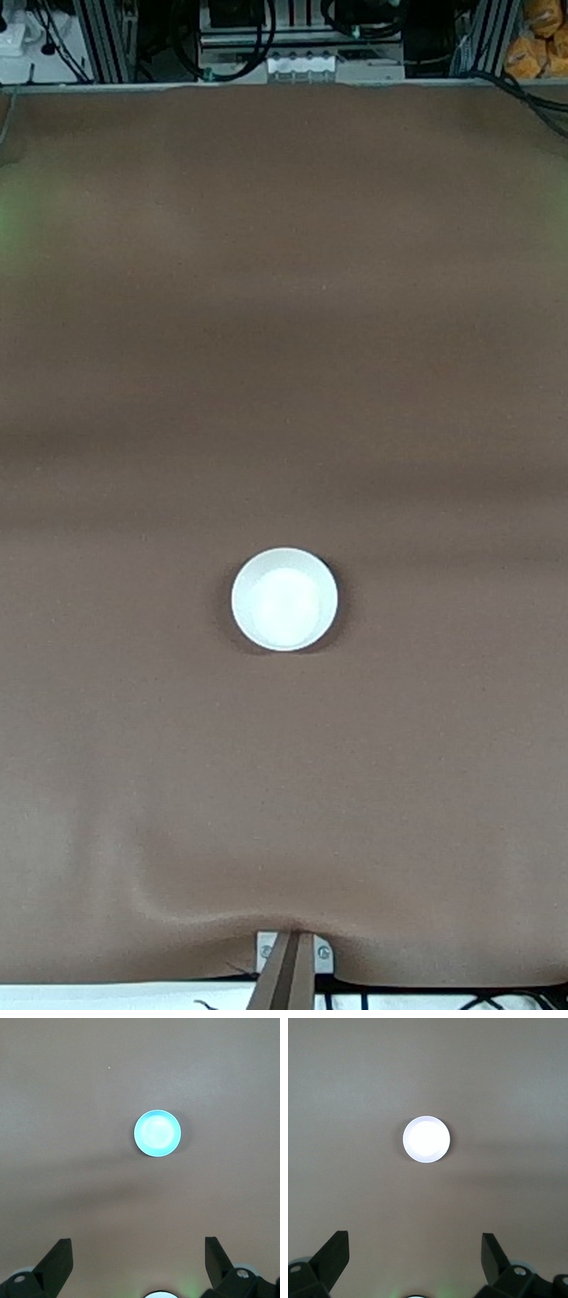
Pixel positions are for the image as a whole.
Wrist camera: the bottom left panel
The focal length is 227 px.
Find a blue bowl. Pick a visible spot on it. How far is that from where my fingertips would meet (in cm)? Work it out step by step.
Where the fingertips would meet: pixel (138, 1241), depth: about 16.4 cm
Blue bowl: pixel (158, 1134), depth: about 61.2 cm
Forward = object depth - fingertip depth = 61.2 - 16.4 = 44.8 cm
Right of the fingertips: about 2.3 cm
Down from the fingertips: about -12.6 cm
Straight-line distance = sqrt(forward^2 + right^2 + down^2) = sqrt(44.8^2 + 2.3^2 + (-12.6)^2) = 46.6 cm
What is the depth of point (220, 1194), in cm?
65.2
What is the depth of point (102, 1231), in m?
0.677
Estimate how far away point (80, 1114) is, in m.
0.614
